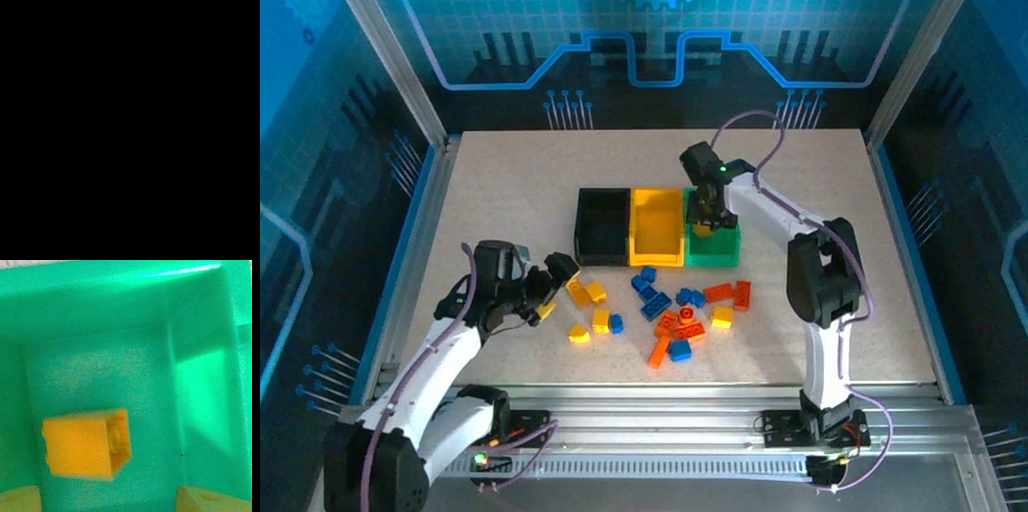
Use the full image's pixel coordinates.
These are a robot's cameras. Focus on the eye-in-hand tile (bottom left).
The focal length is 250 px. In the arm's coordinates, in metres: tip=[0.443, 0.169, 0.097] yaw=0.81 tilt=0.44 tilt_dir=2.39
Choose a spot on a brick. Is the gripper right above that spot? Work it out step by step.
Brick: at (85, 445)
Spot straight below the gripper: (108, 479)
Gap right in the picture ≈ -0.011 m
Gap up in the picture ≈ 0.016 m
Picture right, in the arm's axes = (cos(yaw), sin(yaw)) = (cos(0.81), sin(0.81)) = (0.689, 0.724)
Picture up, in the arm's axes = (-sin(yaw), cos(yaw)) = (-0.724, 0.689)
Move = gap right · picture right + gap up · picture up = -0.011 · (0.689, 0.724) + 0.016 · (-0.724, 0.689) = (-0.019, 0.003) m
New position = tip + move = (0.443, 0.169) + (-0.019, 0.003) = (0.424, 0.172) m
Length of the move = √((-0.019)² + 0.003²) = 0.019 m
Lined up (within 0.02 m)? 0.019 < 0.02, so yes
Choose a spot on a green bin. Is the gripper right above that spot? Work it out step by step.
Green bin: at (186, 270)
Spot straight below the gripper: (108, 479)
Gap right in the picture ≈ 0.029 m
Gap up in the picture ≈ 0.083 m
Picture right, in the arm's axes = (cos(yaw), sin(yaw)) = (cos(0.81), sin(0.81)) = (0.689, 0.724)
Picture up, in the arm's axes = (-sin(yaw), cos(yaw)) = (-0.724, 0.689)
Move = gap right · picture right + gap up · picture up = 0.029 · (0.689, 0.724) + 0.083 · (-0.724, 0.689) = (-0.040, 0.078) m
New position = tip + move = (0.443, 0.169) + (-0.040, 0.078) = (0.403, 0.247) m
Length of the move = √((-0.040)² + 0.078²) = 0.088 m
Lined up (within 0.02 m)? 0.088 ≥ 0.02, so no
